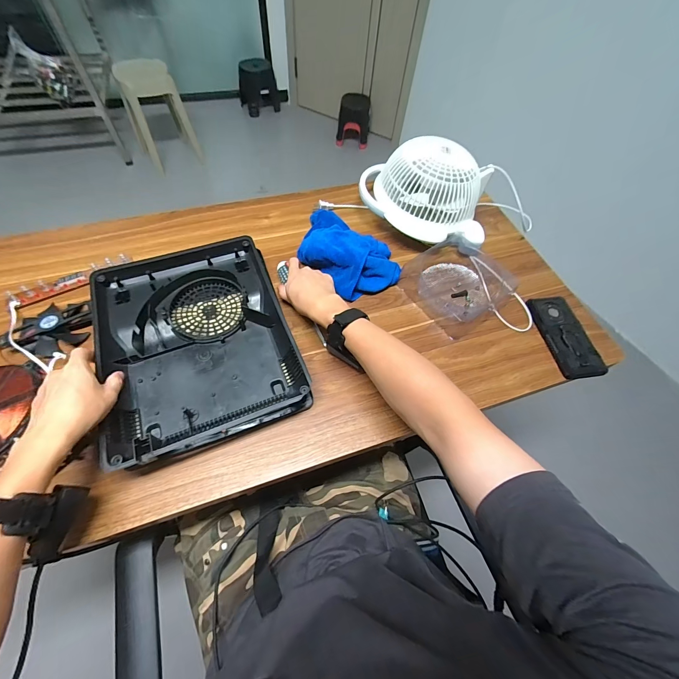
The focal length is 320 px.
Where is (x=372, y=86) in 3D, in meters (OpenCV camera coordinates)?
(0.238, -1.810, 2.300)

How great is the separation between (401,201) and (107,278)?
556 mm

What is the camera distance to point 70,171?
1.968m

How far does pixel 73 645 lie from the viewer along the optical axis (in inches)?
25.05

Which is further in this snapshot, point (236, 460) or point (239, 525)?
point (239, 525)

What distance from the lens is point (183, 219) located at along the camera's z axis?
2.282 feet

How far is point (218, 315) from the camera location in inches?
21.93

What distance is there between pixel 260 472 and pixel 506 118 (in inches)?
42.15

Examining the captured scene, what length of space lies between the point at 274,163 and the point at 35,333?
216.0 cm

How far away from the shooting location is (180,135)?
2145mm

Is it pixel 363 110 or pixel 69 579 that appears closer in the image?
pixel 69 579

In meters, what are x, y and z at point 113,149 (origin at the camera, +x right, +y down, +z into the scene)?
(-1.369, -1.151, 1.944)

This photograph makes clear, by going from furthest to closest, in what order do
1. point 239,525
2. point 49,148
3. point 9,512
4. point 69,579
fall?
point 49,148, point 69,579, point 239,525, point 9,512

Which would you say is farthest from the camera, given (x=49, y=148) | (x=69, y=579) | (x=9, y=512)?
(x=49, y=148)

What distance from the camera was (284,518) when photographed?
553 millimetres

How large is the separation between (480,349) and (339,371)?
25.9 centimetres

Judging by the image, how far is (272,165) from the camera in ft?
7.431

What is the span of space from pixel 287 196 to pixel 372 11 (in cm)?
220.0

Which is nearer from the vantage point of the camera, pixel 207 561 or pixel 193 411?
pixel 193 411

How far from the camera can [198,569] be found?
0.535 metres

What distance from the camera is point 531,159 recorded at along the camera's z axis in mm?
792

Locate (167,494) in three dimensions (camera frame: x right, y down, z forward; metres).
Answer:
(-0.230, 0.207, 0.429)

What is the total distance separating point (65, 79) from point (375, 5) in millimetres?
1873
